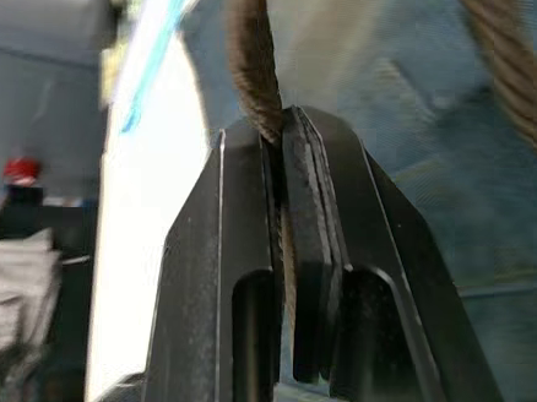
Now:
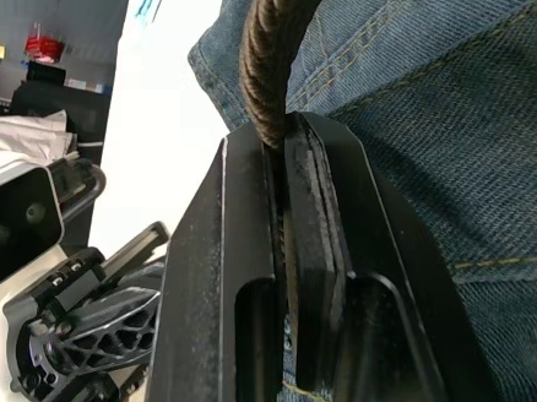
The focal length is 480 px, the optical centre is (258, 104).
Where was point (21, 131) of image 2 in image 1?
[4, 256]
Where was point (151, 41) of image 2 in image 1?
[136, 155]
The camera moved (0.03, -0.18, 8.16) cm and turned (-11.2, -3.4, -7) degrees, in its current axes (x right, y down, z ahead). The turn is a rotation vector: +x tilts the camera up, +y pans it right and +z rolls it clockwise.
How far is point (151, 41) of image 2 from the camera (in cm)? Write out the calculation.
Match in image 1: (136, 155)
Lens distortion: small
Without the rotation = (136, 155) rotated by (11.2, 3.4, 7) degrees = (166, 48)
Shift in x = 166 - 151 = 15 px
Pixels from centre = 166 - 258 = -92 px
Depth = (focal length * move right - pixels from centre * move ahead) / shift = (480 * 0.03 - (-92) * 8.16) / 15 = (14.4 - (-750.72)) / 15 = 765.12 / 15 = 51.0 cm
